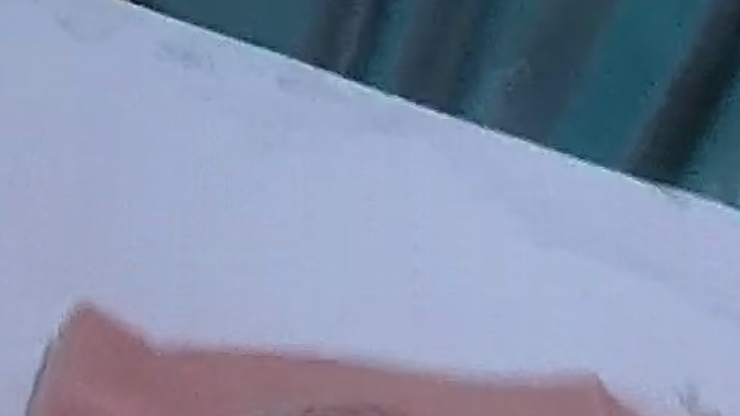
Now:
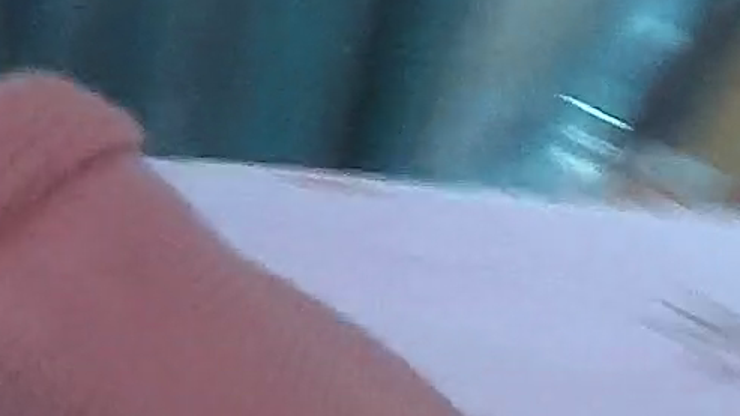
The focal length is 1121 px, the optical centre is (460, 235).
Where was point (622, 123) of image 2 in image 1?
out of view
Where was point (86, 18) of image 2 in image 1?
out of view
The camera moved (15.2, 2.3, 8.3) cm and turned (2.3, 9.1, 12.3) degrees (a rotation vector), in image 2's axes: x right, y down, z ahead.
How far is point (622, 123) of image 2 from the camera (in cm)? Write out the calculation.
In image 1: out of view, so can't triangulate
Estimated depth ≈ 135.5 cm
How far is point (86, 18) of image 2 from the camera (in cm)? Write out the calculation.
In image 1: out of view, so can't triangulate
Estimated depth ≈ 125.4 cm
